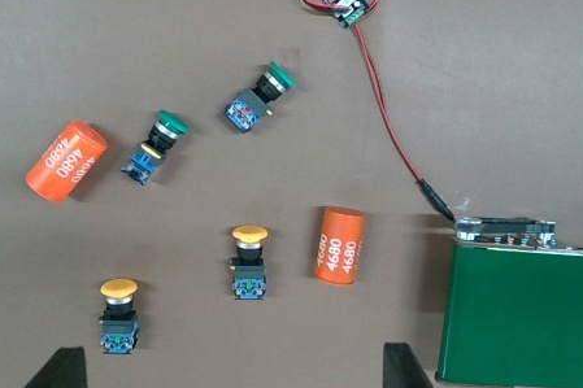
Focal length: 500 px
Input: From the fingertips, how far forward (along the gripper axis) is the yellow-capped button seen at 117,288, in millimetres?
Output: 382 mm.
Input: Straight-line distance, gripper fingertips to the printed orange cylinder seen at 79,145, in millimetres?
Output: 410 mm.
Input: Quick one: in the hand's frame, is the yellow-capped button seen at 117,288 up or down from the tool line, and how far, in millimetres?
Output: Down 108 mm.
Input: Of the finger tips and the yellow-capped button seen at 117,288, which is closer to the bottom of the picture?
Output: The finger tips.
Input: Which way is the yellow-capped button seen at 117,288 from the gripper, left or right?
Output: Left.
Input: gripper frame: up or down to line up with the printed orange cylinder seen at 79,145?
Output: Up.
